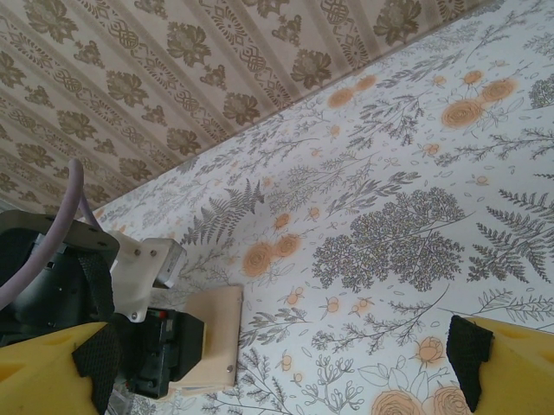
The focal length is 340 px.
1. Roughly how far is the spot at (27,335) from the spot at (192,181) in the actual scene? No need to be exact.
I'd say 42 centimetres.
2. How far does the spot at (134,177) lie from the point of view of this shot? No need to be exact.
Around 73 centimetres.
3. Guess how far the spot at (27,335) is from the lens. No need to be exact.
It's 19 centimetres away.
